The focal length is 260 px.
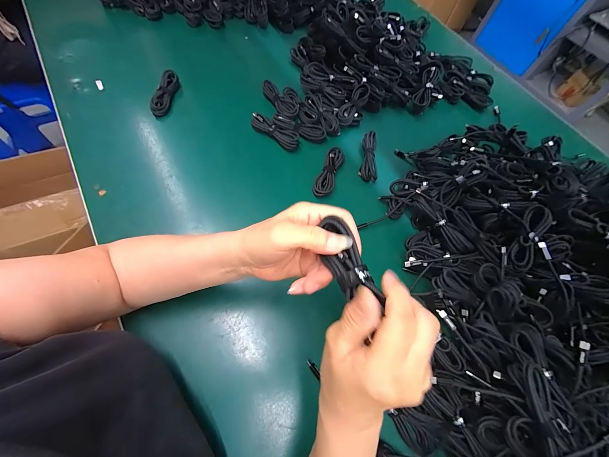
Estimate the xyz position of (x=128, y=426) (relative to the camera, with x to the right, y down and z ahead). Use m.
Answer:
(-0.146, 0.165, 0.220)

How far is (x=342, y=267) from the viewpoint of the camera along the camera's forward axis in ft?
0.712

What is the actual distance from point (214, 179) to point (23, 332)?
0.454m

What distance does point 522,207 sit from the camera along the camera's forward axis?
41.4cm

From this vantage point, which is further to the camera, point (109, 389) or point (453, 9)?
point (453, 9)

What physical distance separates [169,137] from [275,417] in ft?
1.716

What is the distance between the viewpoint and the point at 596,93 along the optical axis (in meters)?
1.567

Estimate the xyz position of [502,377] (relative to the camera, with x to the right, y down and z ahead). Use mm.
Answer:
(239, 180, 320)

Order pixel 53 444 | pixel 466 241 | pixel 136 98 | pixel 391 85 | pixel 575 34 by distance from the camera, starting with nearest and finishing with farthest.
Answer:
1. pixel 53 444
2. pixel 466 241
3. pixel 136 98
4. pixel 391 85
5. pixel 575 34

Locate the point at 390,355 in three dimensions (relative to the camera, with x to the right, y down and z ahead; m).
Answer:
(0.052, 0.077, 0.161)

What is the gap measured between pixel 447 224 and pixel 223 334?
36.7 cm

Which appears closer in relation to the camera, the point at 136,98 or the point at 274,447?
the point at 274,447

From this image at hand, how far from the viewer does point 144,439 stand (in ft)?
0.740

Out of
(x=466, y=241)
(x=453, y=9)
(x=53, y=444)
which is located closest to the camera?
(x=53, y=444)

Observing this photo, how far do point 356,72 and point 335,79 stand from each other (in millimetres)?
61

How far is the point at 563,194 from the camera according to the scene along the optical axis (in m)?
0.394

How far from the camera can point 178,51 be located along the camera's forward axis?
2.095ft

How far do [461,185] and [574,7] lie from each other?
1958 mm

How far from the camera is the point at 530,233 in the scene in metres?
0.385

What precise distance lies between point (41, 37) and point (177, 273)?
708mm

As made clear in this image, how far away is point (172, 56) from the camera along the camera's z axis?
62.8 cm

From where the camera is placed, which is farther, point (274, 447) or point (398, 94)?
point (398, 94)

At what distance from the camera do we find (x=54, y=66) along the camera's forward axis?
21.69 inches
